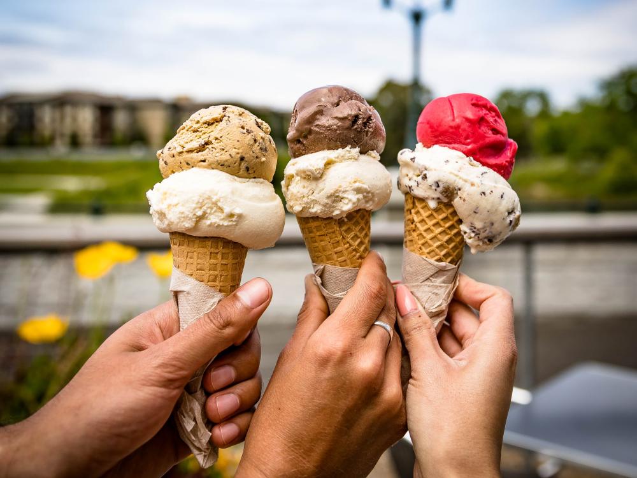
Prompt: Please verify whether the lens is less than 70 centimeters from the waffle cone at pixel [209, 260].
Response: yes

Prompt: Is the brown paper wrapper at pixel [193, 391] more than 26 centimeters from where the picture was taken?
Response: yes

Prompt: For this image, determine the depth of the chocolate ice cream scoop at pixel [334, 123]. No need to be exact.
Response: approx. 42 centimeters

Prompt: Depth reading at the red sorbet scoop at pixel [468, 130]? No need to be exact.
Response: approx. 43 centimeters

